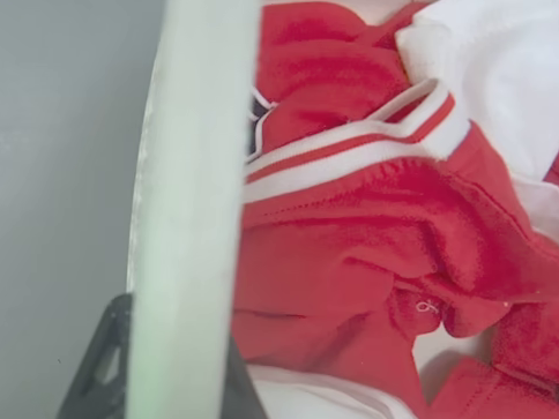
Q1. Find the real distance, not the image one, between the spot at pixel (535, 154) and the spot at pixel (79, 186). Report lengths in centimeters. Leave out the unit.
A1. 30.7

Q2. Quick one: depth of the spot at pixel (512, 70), in centimeters? Leave out the unit.
A2. 25.3

Q3. What's the straight distance from the spot at pixel (512, 70) over to the spot at pixel (94, 217), in centimeters? Leave out the unit.
A3. 30.1

